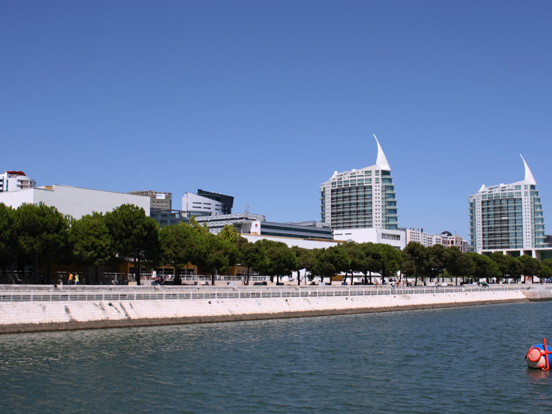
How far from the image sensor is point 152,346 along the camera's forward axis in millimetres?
42593

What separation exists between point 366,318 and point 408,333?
46.8 feet

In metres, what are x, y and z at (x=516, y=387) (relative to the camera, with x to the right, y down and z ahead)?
(11.71, 8.79, 30.21)

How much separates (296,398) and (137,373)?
32.1 feet

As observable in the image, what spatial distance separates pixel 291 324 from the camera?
5926 cm

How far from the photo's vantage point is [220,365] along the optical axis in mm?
35730

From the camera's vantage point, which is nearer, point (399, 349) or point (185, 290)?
point (399, 349)

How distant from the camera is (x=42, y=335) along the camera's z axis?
46.5m

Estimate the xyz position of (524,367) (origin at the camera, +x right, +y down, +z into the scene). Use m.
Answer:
(14.40, 9.30, 35.86)

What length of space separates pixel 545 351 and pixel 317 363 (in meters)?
12.9

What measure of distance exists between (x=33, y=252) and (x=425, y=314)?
45.5m

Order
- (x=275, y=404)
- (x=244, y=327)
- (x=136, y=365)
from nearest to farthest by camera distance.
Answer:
1. (x=275, y=404)
2. (x=136, y=365)
3. (x=244, y=327)

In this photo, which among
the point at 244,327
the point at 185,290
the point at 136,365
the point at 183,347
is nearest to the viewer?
the point at 136,365

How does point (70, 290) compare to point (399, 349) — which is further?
point (70, 290)

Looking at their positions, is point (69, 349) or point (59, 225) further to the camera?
point (59, 225)

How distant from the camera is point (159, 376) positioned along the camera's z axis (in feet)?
106

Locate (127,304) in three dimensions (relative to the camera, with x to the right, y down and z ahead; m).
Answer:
(-12.53, 8.25, 54.20)

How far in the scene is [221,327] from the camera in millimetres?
55197

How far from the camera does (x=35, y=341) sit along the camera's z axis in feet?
142

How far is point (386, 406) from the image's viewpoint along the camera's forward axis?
2631cm

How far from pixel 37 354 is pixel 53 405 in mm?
12857

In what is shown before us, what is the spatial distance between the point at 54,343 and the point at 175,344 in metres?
7.83

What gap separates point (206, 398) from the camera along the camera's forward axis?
90.5 feet
